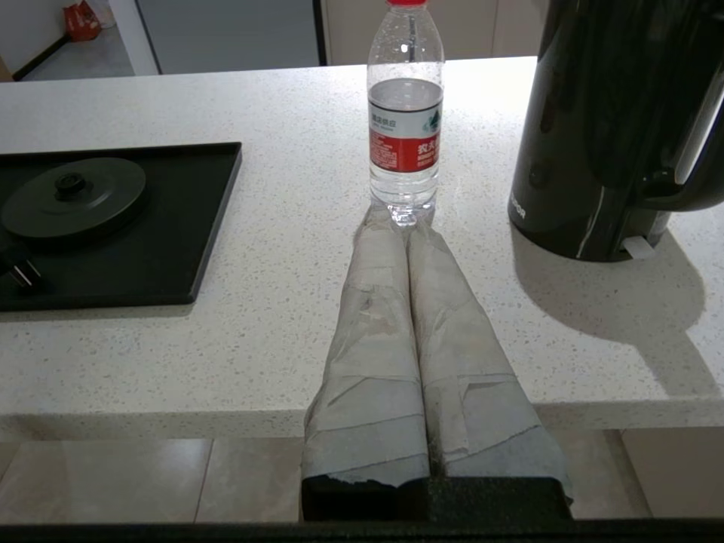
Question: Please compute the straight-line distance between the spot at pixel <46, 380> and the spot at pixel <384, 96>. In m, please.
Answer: 0.332 m

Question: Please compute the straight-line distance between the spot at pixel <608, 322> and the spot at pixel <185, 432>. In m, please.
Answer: 0.323 m

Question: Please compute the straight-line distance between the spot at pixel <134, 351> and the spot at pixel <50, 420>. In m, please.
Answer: 0.071 m

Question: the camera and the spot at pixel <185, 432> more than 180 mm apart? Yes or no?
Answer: yes

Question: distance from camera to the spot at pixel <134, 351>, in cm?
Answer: 36.5 cm

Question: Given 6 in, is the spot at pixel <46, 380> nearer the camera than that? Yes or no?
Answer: no

